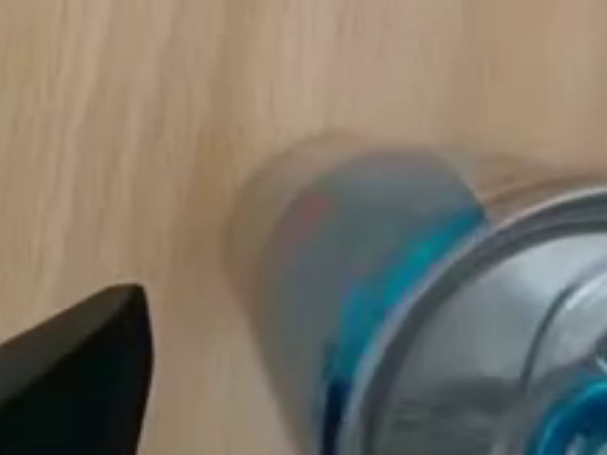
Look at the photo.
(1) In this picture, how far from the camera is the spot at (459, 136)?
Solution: 8.5 inches from the camera.
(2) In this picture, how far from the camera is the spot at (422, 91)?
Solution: 8.4 inches from the camera.
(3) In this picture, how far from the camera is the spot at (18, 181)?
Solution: 8.0 inches from the camera.
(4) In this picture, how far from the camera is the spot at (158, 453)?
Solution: 8.5 inches from the camera.
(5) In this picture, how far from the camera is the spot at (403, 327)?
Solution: 3.2 inches from the camera.
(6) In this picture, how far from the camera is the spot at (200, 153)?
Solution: 8.2 inches from the camera.
